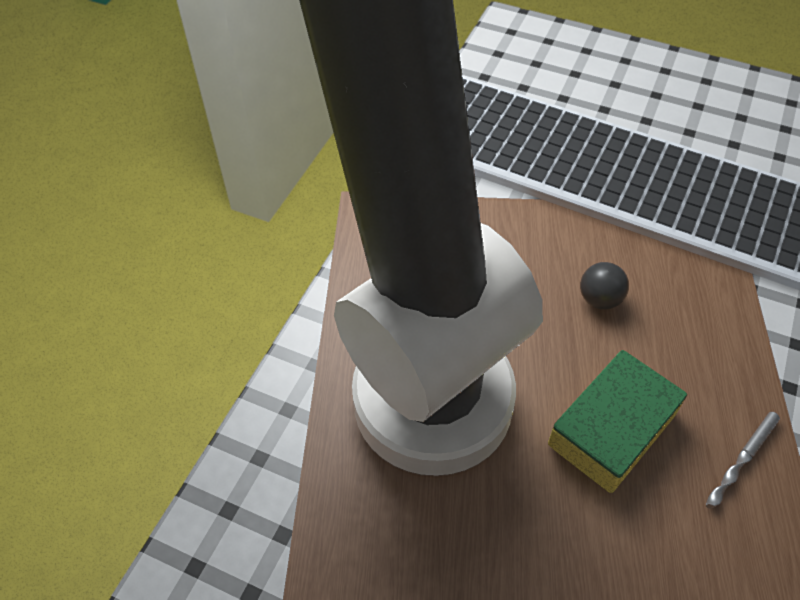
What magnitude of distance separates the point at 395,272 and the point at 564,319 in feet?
0.897

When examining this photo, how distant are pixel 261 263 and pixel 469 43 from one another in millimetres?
998

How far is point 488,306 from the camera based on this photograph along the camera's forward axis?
0.514 metres

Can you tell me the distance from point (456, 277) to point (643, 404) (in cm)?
22.4

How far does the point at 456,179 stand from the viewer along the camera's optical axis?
44.2cm

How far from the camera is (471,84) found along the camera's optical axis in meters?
0.874

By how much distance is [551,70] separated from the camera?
3.002ft

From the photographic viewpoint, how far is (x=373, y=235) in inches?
18.46

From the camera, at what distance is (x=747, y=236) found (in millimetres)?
740

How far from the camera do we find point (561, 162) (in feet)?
2.626

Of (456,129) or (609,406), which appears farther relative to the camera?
(609,406)

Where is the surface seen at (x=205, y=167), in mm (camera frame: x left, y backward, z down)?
(502, -2017, -342)

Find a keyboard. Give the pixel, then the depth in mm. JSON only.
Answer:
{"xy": [637, 181], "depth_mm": 784}

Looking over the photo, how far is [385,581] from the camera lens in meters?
0.569

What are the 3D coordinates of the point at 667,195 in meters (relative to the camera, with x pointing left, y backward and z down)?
(-0.265, -0.773, -0.103)

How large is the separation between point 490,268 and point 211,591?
1.009 ft

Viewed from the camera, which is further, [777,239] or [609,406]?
[777,239]

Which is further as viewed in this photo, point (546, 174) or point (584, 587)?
point (546, 174)
